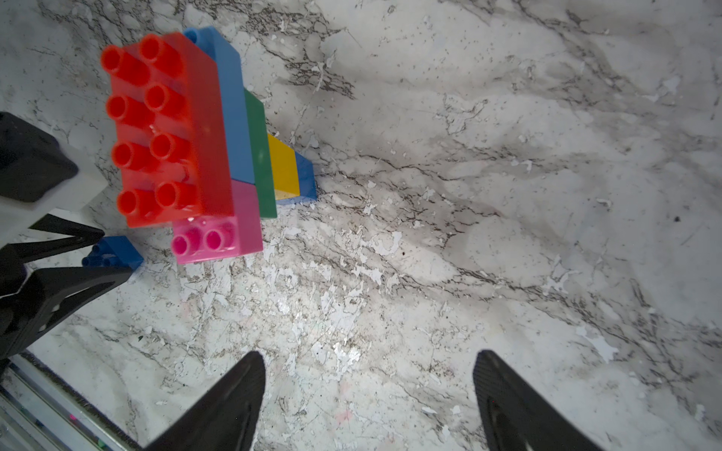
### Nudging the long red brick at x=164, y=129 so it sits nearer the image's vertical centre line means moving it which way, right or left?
right

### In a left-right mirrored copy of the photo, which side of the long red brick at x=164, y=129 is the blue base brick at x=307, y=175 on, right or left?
left

